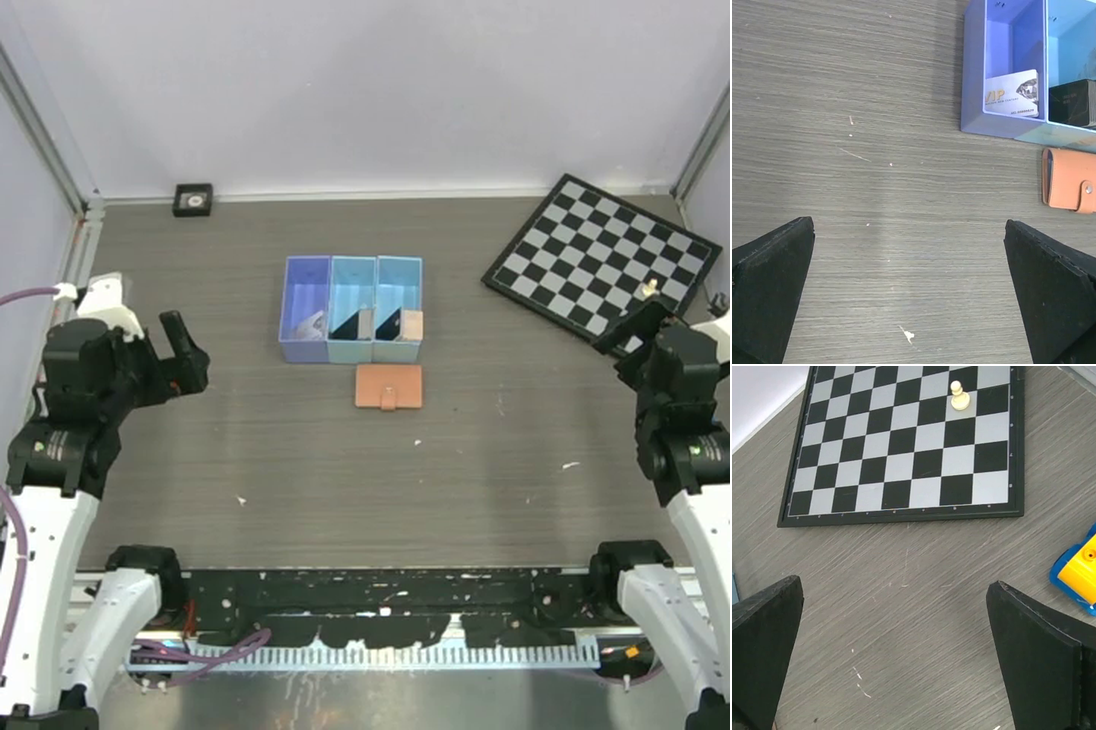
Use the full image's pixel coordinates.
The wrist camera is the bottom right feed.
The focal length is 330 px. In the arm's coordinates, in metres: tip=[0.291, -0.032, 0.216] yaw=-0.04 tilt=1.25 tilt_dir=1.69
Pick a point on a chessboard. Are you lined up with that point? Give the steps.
Chessboard: pixel (903, 438)
Going straight down, the gripper lands at: (986, 627)
Offset right in the picture ≈ -0.075 m
Offset up in the picture ≈ 0.225 m
Picture right, in the arm's axes = (cos(yaw), sin(yaw)) = (cos(-0.04), sin(-0.04)) = (0.999, -0.040)
Picture up, in the arm's axes = (-sin(yaw), cos(yaw)) = (0.040, 0.999)
Move = offset right * picture right + offset up * picture up = -0.075 * (0.999, -0.040) + 0.225 * (0.040, 0.999) = (-0.066, 0.228) m
New position = tip + move = (0.291, -0.032) + (-0.066, 0.228) = (0.225, 0.196) m
Length of the move = sqrt((-0.066)^2 + 0.228^2) = 0.237 m
Lined up (within 0.02 m)? 0.237 >= 0.02, so no
